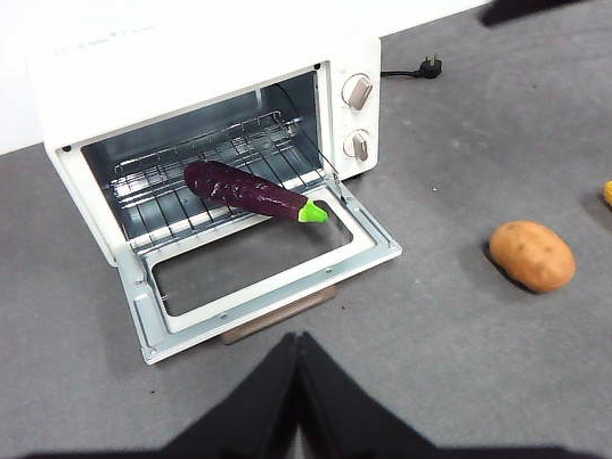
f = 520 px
Tell me how far it is between pixel (482, 125) and the elongated dark purple eggplant seen at (245, 190). Measure in mm. A rough figure will do. Reply in plain English.
Straight line: 407 millimeters.
Tell me how far it is between pixel (236, 186) and pixel (200, 445). Measure in mm. A rough figure will do. Reply in plain English.
Straight line: 501 millimeters.
Tell me how far it is between pixel (143, 103) and pixel (556, 305). Measure in mm. A rough figure will do. Reply in plain English.
Straight line: 475 millimeters.
